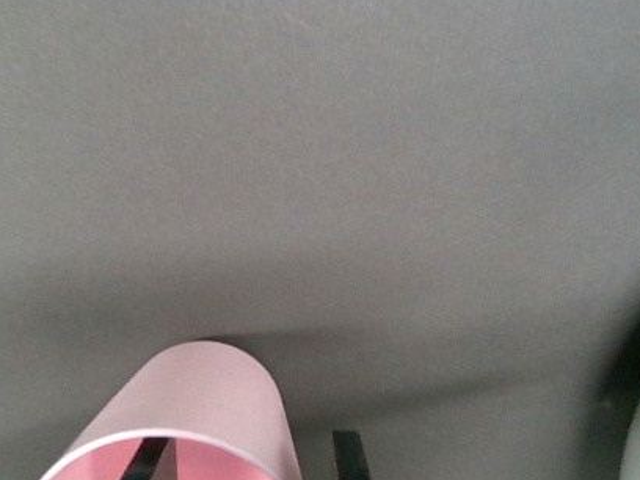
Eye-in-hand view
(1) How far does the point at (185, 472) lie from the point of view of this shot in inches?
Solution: 8.6 inches
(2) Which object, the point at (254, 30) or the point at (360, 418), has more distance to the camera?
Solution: the point at (360, 418)
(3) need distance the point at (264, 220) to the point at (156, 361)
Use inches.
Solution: 2.4 inches
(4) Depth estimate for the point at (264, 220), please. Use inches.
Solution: 8.3 inches
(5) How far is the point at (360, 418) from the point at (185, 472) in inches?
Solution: 2.7 inches
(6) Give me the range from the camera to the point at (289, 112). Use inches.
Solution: 8.0 inches
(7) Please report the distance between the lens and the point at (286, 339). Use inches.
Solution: 8.7 inches
